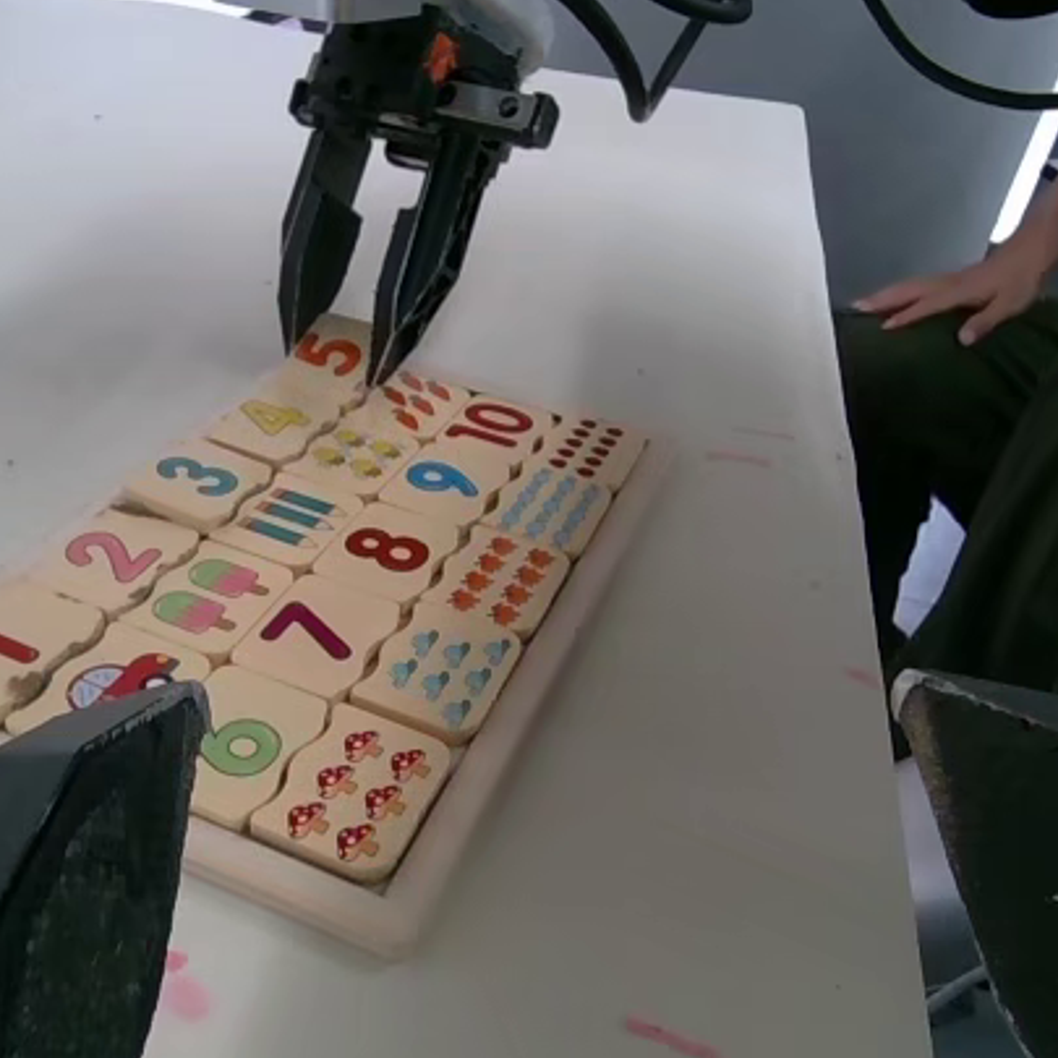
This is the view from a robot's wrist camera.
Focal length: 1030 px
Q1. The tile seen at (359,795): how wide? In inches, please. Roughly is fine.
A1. 1 inch.

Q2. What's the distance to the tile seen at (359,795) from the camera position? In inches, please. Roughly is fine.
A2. 8 inches.

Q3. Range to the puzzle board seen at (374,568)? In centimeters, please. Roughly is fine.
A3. 25 centimeters.

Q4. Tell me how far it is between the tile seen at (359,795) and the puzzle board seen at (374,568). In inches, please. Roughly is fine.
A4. 3 inches.

